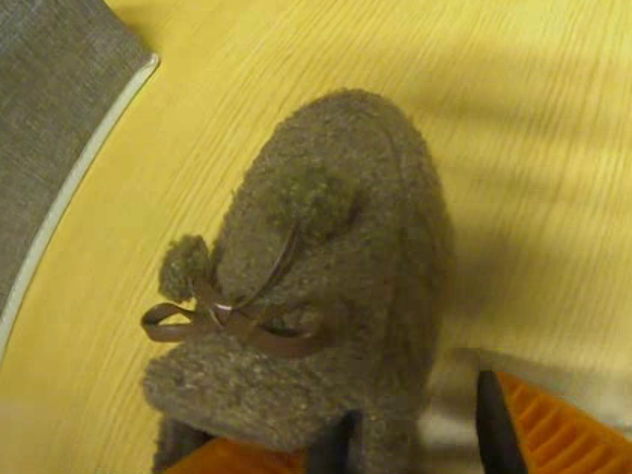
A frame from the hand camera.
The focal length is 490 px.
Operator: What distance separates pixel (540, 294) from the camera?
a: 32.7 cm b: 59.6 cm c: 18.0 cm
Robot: c
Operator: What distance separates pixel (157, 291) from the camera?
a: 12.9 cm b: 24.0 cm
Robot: b
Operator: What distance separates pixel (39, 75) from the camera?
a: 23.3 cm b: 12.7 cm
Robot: a
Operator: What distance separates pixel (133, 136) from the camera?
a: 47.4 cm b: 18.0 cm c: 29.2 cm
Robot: c
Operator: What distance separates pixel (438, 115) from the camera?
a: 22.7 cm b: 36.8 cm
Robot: a
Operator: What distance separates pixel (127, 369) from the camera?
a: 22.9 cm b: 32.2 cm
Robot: a
